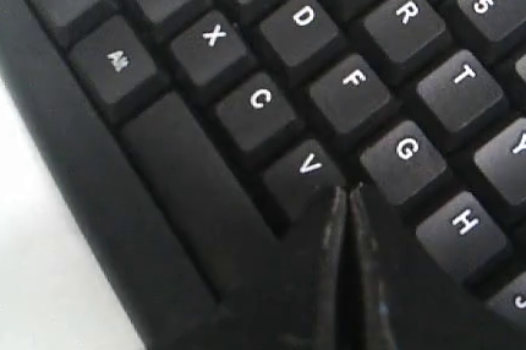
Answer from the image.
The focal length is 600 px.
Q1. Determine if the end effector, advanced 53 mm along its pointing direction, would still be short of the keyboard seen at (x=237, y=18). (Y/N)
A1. N

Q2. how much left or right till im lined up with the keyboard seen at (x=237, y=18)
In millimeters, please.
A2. Left: 25 mm

